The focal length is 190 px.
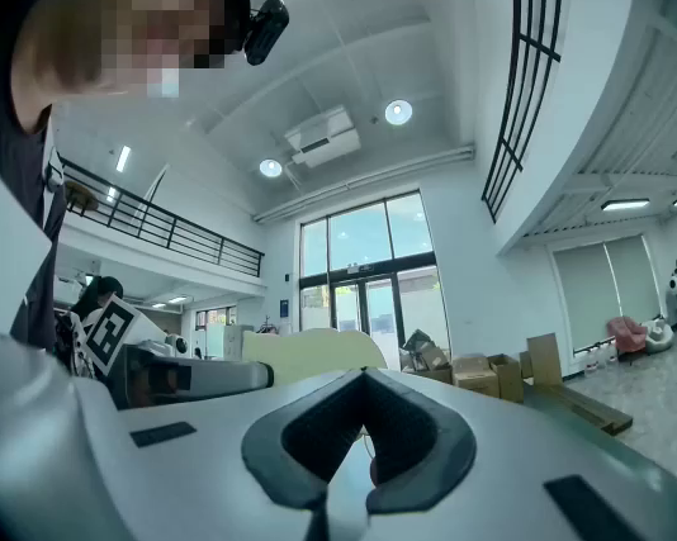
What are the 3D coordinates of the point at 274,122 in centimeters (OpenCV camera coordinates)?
(-161.0, -353.3, 391.8)

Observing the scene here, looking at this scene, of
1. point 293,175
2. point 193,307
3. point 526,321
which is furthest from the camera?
point 193,307

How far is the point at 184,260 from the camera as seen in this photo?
3.548 metres

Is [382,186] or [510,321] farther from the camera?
[382,186]

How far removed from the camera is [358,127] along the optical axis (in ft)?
13.187

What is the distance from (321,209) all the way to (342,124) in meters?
2.200

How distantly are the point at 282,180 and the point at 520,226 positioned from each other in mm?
5960

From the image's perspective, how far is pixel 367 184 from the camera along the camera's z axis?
4.522 metres

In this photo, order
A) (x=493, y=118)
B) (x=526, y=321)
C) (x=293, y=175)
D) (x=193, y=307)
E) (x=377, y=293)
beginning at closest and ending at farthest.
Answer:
(x=493, y=118)
(x=526, y=321)
(x=377, y=293)
(x=293, y=175)
(x=193, y=307)

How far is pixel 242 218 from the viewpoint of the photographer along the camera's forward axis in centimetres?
526.6

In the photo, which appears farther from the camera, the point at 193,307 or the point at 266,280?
the point at 193,307

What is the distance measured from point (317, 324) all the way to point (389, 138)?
5.070m

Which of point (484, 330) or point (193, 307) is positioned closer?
point (484, 330)

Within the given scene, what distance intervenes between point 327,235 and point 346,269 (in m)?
1.176

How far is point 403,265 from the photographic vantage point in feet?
13.156

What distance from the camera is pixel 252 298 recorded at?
213.67 inches

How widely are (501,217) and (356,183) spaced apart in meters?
3.226

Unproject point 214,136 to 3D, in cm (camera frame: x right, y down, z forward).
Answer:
(-325.8, -343.1, 401.9)

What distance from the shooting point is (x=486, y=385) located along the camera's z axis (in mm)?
1785

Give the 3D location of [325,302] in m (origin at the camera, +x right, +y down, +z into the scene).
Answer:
(-0.333, 0.778, 4.689)

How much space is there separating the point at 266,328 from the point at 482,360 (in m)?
4.356

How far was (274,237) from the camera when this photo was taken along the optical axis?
18.486ft

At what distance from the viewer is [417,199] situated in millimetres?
4282
